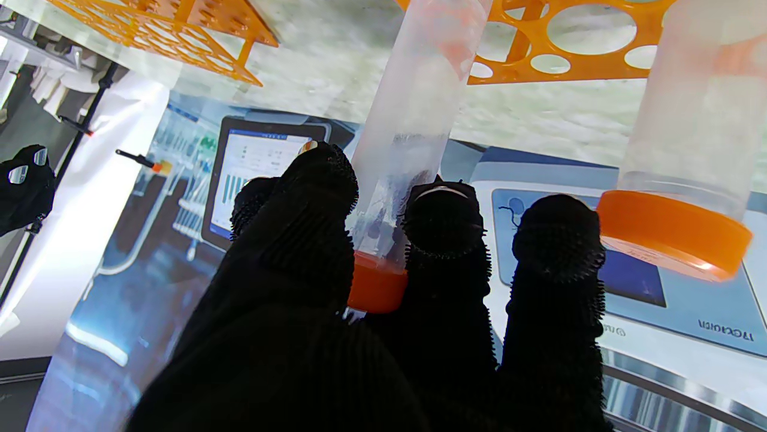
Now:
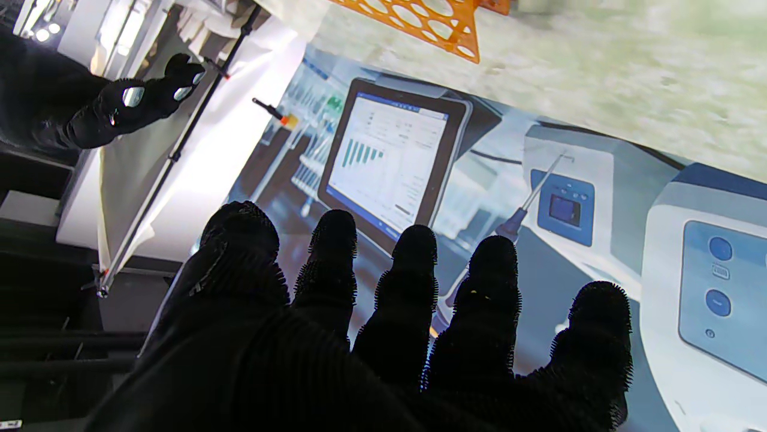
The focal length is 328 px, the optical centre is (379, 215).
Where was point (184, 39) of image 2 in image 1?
[39, 100]
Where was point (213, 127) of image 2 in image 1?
[80, 188]
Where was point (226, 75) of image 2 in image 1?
[88, 132]
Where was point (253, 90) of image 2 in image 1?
[123, 143]
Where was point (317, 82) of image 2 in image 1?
[187, 125]
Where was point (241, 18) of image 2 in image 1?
[100, 72]
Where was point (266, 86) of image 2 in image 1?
[137, 137]
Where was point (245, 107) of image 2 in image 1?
[115, 162]
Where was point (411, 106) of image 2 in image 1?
[279, 135]
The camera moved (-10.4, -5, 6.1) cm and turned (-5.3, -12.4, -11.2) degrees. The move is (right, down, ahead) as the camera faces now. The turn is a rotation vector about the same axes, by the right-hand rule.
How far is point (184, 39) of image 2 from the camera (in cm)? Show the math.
Same point in image 1: (39, 100)
Lens distortion: too large to triangulate
Estimated depth ≈ 178.3 cm
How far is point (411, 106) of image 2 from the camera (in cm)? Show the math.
Same point in image 1: (279, 135)
Lens distortion: small
Corrected for the turn = (279, 135) rotated by (5.3, 12.4, 11.2) degrees = (371, 95)
Parallax in x = 371 - 411 = -40 px
Pixels from centre = 371 - 379 = -8 px
Depth = (focal length * move right - pixels from centre * move ahead) / parallax = (328 * (-10.4) - (-8) * 6.1) / (-40) = (-3411.2 - (-48.8)) / (-40) = -3362.4 / (-40) = 84.1 cm
